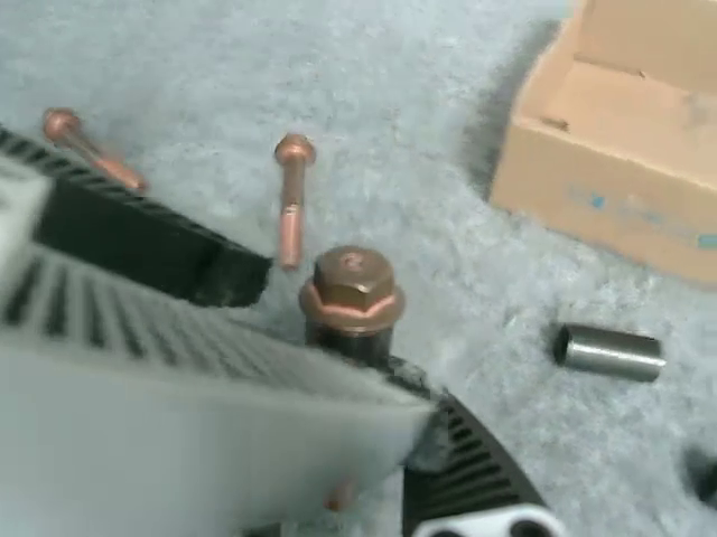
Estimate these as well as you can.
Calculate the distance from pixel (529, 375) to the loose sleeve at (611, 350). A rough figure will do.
Roughly 3 centimetres.
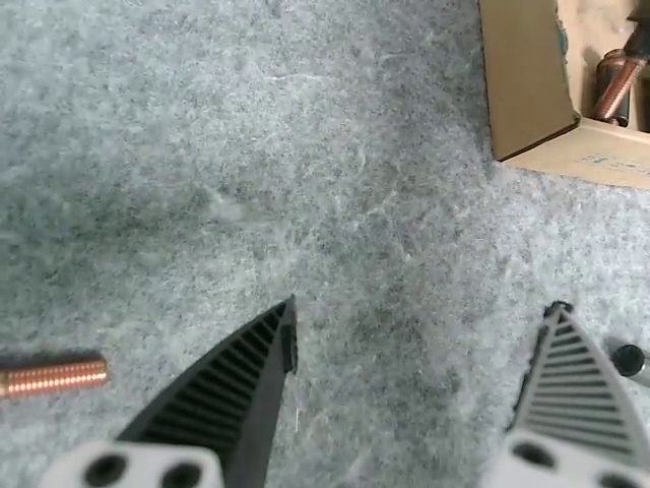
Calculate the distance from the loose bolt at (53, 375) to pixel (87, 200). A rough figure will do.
Roughly 6 centimetres.
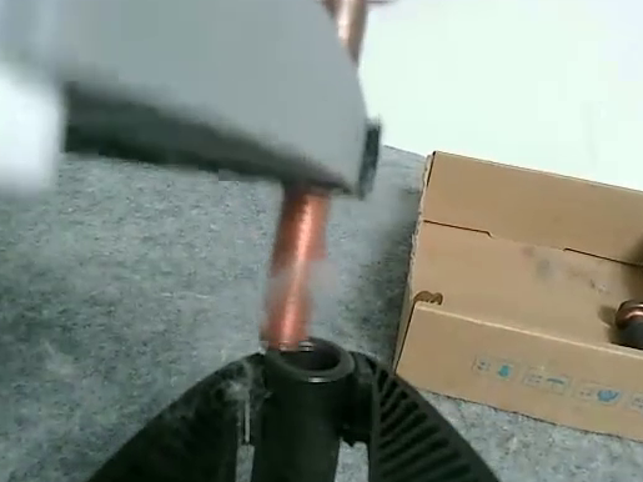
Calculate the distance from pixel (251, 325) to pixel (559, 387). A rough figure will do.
Roughly 15 centimetres.
